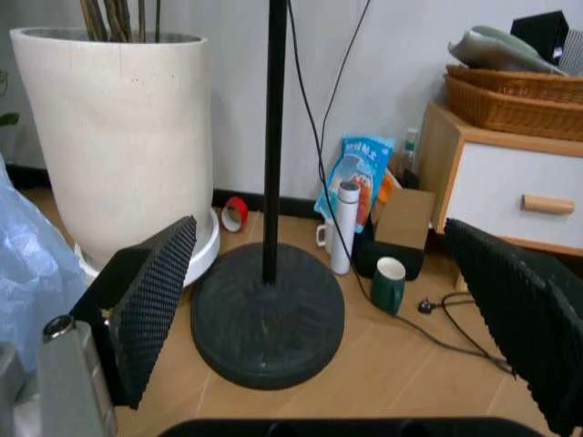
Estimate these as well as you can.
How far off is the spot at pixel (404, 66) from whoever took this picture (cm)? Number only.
99.2

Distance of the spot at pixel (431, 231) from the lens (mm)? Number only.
1164

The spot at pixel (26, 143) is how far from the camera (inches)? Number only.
47.8

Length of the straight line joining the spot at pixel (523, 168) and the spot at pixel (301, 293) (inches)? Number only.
24.6

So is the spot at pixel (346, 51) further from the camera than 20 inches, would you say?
yep

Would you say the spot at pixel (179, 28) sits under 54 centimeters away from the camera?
nope

